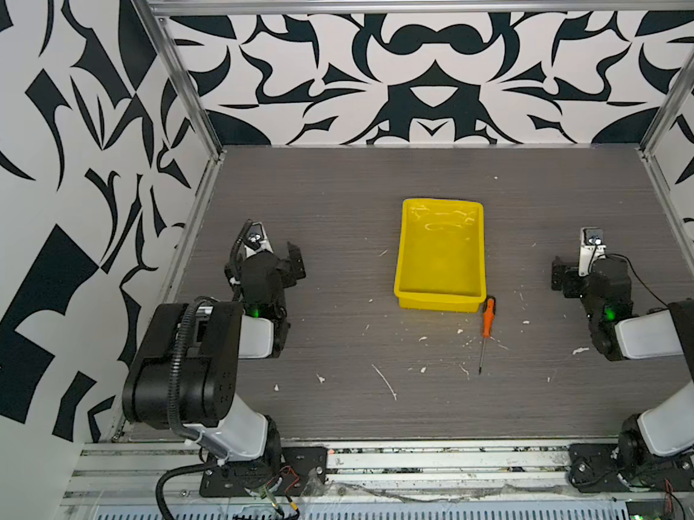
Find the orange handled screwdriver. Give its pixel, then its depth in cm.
(489, 303), 92.7 cm
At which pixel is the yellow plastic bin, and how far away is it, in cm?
(440, 264), 101.8 cm
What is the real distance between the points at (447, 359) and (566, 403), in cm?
22.5
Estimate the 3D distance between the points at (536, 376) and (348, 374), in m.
0.351
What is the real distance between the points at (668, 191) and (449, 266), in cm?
64.3
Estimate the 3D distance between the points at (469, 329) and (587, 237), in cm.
29.0
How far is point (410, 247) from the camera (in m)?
1.041
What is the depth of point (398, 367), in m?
0.869
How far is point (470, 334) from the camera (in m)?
0.907
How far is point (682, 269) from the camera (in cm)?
101.1
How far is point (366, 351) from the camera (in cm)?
90.6
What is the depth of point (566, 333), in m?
0.925
